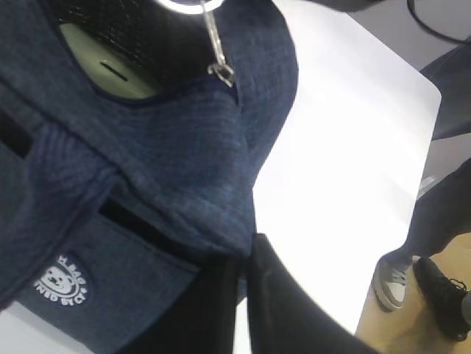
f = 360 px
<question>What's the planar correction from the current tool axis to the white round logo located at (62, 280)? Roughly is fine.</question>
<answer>Just 0.07 metres to the left and 0.02 metres down.</answer>
